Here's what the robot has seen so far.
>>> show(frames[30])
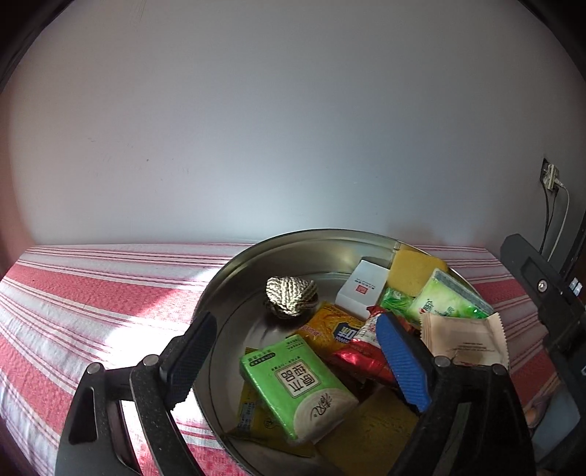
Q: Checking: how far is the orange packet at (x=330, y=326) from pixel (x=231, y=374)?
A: 9.4 centimetres.
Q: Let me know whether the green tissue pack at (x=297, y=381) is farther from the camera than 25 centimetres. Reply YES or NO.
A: NO.
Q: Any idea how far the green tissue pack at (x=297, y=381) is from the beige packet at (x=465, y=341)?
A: 11.0 centimetres.
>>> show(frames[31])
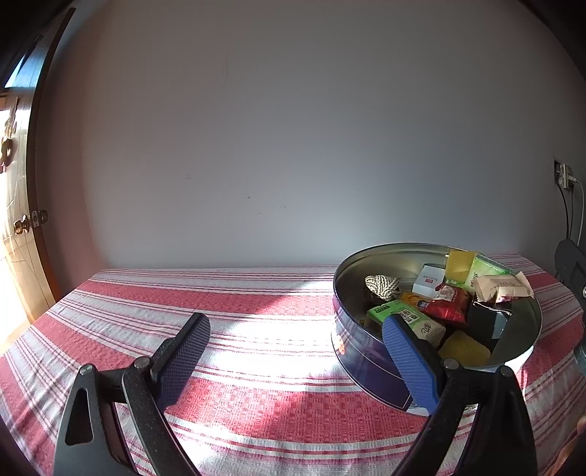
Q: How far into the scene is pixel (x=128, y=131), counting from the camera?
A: 35.1 centimetres.
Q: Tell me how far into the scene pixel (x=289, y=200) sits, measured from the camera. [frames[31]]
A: 39.3 centimetres.
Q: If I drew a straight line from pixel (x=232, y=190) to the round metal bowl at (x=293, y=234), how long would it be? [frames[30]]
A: 12.5 centimetres.
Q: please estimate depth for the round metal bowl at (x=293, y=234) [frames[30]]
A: 23.3 centimetres.
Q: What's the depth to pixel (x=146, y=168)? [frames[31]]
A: 38.3 centimetres.
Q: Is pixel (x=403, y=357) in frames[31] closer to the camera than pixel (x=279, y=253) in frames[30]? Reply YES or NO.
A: YES.
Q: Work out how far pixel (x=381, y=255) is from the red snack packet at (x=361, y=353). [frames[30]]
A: 14.8 centimetres.
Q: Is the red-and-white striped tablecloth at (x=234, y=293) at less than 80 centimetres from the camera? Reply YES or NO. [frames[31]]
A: YES.
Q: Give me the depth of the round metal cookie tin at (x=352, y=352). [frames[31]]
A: 17.1 centimetres.
